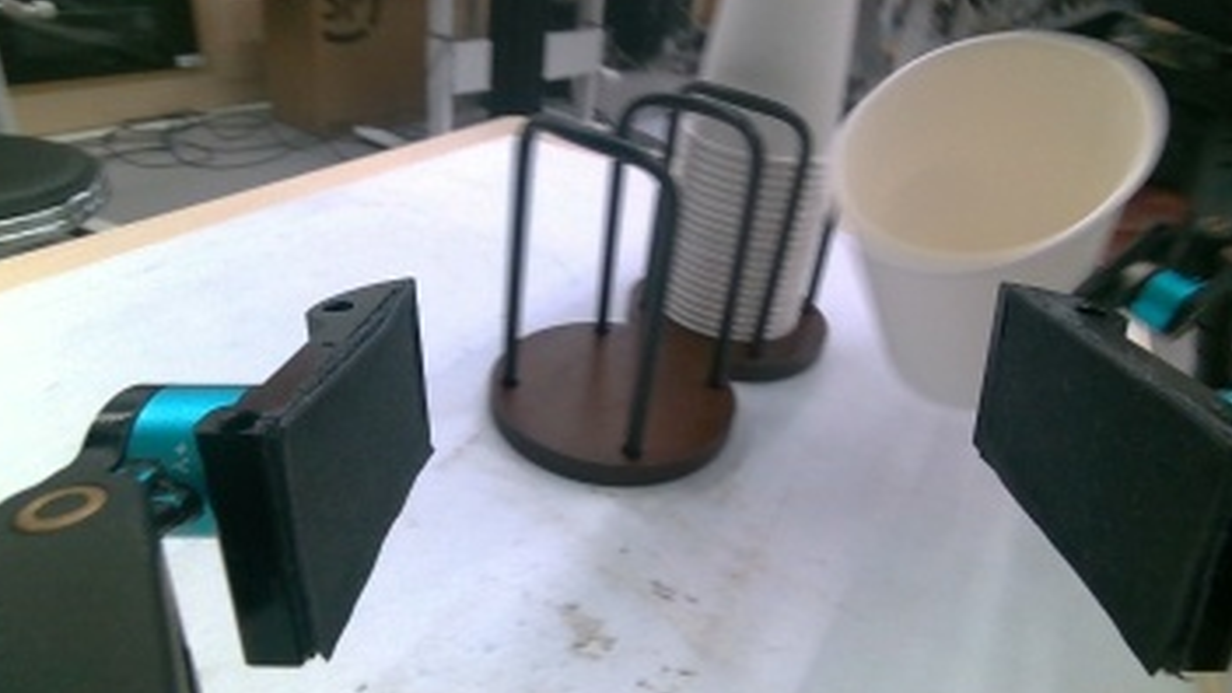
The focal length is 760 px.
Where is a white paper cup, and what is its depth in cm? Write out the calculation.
Position in the image: (995, 148)
Endpoints: (875, 303), (1098, 42)
Size in the image = sqrt((1098 - 875)^2 + (303 - 42)^2) = 343 px
Real size ≈ 8.4 cm
Distance = focal length * real size / size in the image = 760 * 8.4 / 343 = 18.6 cm
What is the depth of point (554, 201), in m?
0.549
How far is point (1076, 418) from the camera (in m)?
0.081
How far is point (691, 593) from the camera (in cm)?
25.3
